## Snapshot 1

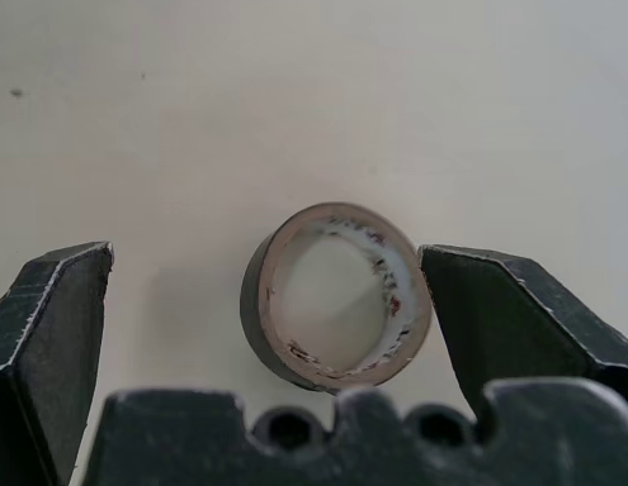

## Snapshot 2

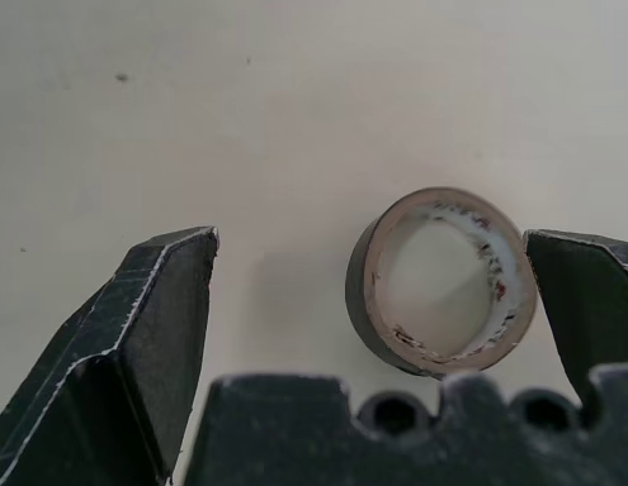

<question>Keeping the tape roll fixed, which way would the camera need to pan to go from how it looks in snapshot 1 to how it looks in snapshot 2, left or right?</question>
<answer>left</answer>
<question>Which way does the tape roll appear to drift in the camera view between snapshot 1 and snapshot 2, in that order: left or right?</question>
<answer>right</answer>
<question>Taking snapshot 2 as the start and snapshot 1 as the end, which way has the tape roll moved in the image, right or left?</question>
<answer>left</answer>
